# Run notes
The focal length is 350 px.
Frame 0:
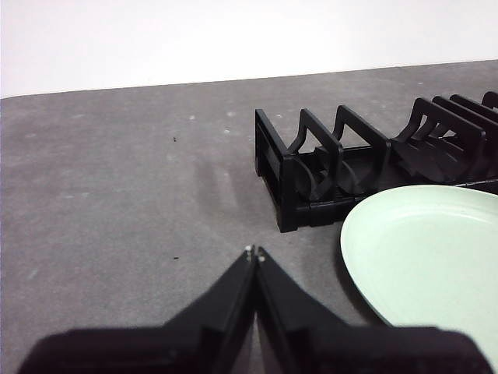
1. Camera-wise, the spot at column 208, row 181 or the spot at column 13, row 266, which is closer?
the spot at column 13, row 266
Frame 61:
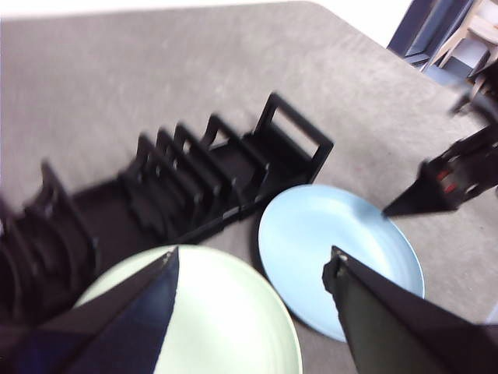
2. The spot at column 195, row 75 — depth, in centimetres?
about 62.1cm
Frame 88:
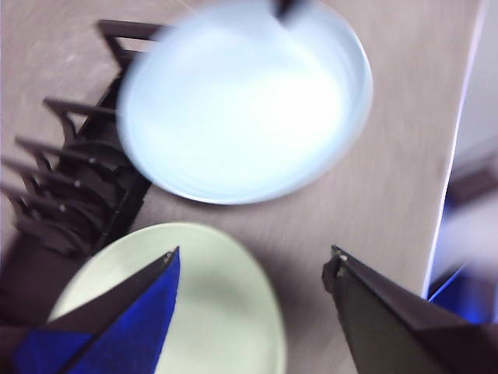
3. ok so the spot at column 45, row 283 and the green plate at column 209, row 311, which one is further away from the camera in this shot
the spot at column 45, row 283
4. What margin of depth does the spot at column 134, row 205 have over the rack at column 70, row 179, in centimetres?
about 5.0cm
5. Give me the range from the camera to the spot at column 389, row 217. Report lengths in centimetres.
about 29.3cm
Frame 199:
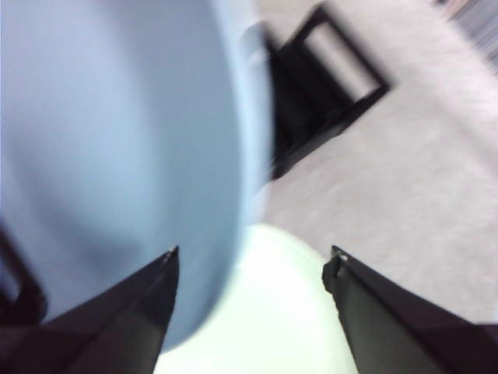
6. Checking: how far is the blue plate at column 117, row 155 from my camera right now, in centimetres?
about 15.8cm
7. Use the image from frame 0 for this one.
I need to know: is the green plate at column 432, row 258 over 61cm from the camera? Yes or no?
no
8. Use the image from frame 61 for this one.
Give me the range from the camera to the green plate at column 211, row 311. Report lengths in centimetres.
about 34.5cm
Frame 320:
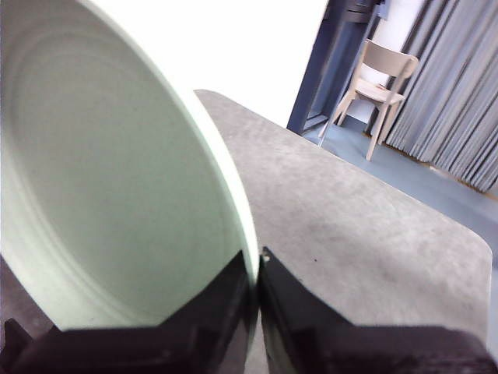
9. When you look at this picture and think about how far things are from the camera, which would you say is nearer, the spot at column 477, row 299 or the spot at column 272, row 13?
the spot at column 477, row 299
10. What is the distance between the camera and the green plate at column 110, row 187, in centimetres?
about 16.2cm
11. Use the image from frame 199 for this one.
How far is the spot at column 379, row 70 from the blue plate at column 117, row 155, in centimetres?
about 28.9cm
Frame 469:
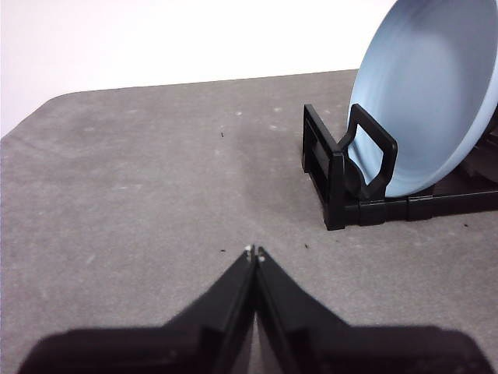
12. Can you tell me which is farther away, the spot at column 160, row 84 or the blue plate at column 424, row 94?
the spot at column 160, row 84
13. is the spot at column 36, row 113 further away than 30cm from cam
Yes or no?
yes
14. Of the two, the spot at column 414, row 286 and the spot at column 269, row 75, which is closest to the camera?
the spot at column 414, row 286
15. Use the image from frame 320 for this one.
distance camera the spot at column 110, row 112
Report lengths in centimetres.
about 13.9cm
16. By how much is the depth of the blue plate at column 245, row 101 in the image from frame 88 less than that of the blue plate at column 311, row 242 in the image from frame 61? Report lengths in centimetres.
9.3cm
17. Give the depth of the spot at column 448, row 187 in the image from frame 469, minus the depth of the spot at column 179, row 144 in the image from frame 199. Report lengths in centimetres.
22.0cm
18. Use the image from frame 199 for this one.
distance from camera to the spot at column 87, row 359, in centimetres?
about 7.4cm
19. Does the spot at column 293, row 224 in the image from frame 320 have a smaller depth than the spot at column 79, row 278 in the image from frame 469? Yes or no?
no
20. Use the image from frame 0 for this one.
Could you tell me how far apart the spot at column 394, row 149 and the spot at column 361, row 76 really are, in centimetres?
about 38.2cm
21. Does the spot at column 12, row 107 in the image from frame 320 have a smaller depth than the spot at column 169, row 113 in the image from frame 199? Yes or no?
no
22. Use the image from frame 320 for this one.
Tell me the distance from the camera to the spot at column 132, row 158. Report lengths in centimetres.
about 14.4cm
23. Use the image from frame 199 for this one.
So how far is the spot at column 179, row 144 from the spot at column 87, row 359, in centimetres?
about 8.6cm
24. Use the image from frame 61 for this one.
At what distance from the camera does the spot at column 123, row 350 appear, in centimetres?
about 8.7cm
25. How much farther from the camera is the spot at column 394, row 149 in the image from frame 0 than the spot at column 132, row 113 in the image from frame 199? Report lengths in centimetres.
27.4cm
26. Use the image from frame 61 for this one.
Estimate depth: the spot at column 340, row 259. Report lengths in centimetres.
about 11.9cm
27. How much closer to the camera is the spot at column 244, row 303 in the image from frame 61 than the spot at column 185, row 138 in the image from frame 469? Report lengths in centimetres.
15.4cm
